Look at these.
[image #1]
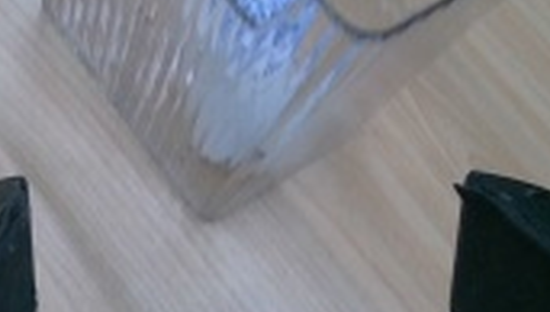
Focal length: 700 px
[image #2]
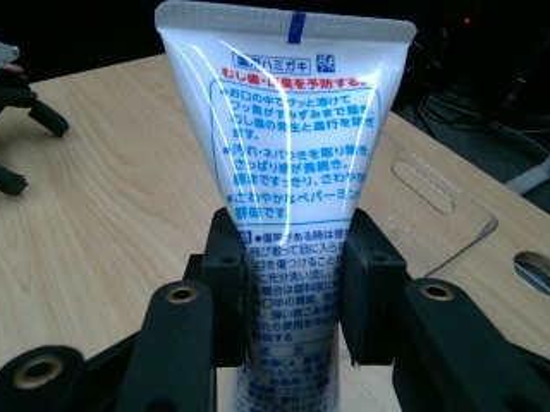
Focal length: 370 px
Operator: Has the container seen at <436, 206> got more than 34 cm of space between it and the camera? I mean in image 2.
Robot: no
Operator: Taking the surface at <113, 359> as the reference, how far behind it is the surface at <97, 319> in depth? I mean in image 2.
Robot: Measured from the camera, the surface at <97, 319> sits behind the surface at <113, 359> by 21.4 cm.
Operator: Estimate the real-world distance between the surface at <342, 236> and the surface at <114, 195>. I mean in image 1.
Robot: Measured point to point, the surface at <342, 236> and the surface at <114, 195> are 7.8 cm apart.
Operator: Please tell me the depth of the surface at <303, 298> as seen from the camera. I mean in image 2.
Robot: From the lens, the surface at <303, 298> is about 8.6 cm away.
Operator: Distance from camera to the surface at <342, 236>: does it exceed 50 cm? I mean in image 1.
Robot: no
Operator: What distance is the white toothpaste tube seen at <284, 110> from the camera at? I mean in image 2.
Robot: The range from the camera to the white toothpaste tube seen at <284, 110> is 8.3 cm.
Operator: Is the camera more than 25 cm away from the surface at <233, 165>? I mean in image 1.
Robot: no
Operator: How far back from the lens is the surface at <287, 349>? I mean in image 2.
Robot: The surface at <287, 349> lies at roughly 8.7 cm from the camera.
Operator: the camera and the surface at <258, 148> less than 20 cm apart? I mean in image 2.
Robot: yes
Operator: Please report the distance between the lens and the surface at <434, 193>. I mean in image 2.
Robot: The camera sees the surface at <434, 193> at a depth of 26.5 cm.
